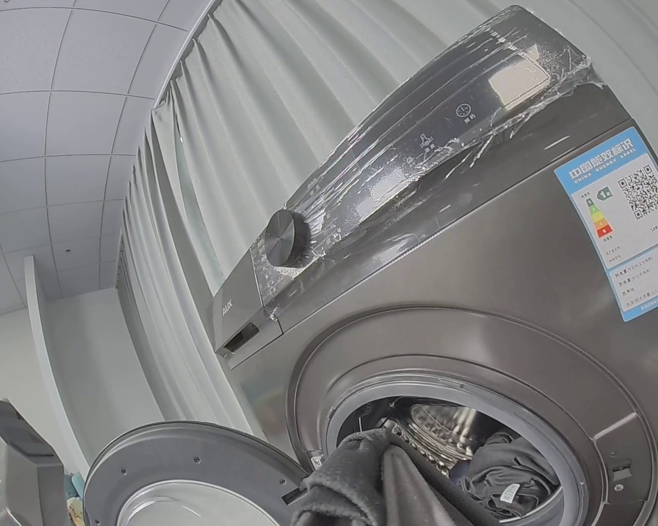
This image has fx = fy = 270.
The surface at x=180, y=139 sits 169.8 centimeters from the camera.
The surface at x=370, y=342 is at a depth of 25.1 centimeters.
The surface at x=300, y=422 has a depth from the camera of 35.0 centimeters.
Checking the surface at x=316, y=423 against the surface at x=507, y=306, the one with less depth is the surface at x=507, y=306.
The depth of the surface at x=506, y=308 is 16.0 centimeters.
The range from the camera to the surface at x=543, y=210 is 13.8 centimeters.
